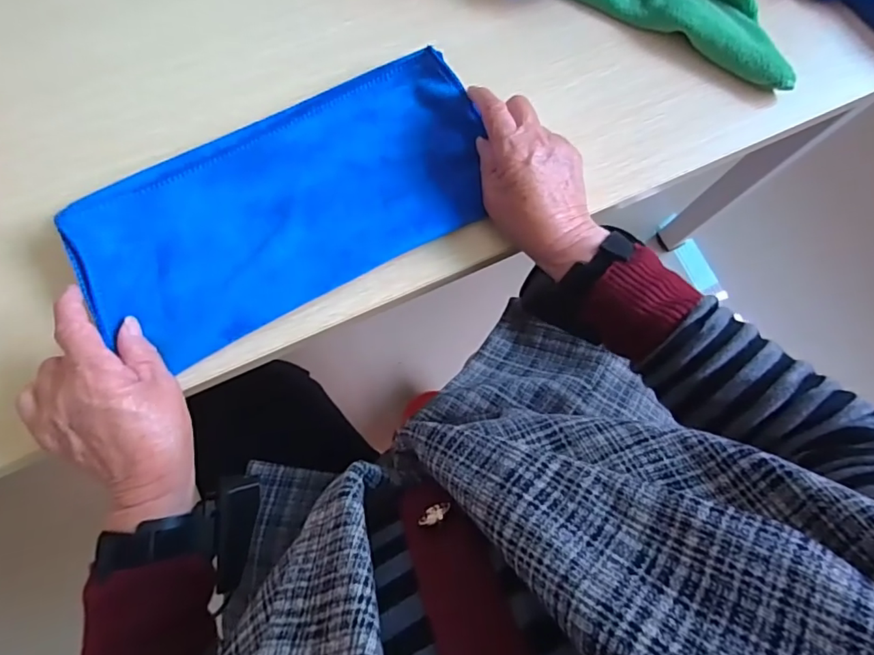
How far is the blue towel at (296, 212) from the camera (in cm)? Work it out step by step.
Endpoints: (87, 304), (482, 126)
Physical size ≈ 34.4 cm
Size in the image = sqrt((482 - 87)^2 + (304 - 126)^2) = 433 px
Focal length ≈ 520 px
Distance = focal length * physical size / size in the image = 520 * 34.4 / 433 = 41.3 cm
